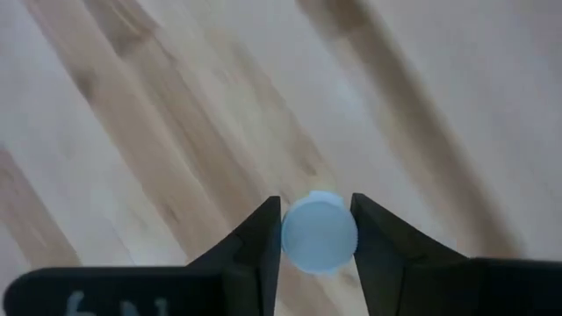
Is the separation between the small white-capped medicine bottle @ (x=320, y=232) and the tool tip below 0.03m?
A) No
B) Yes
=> B
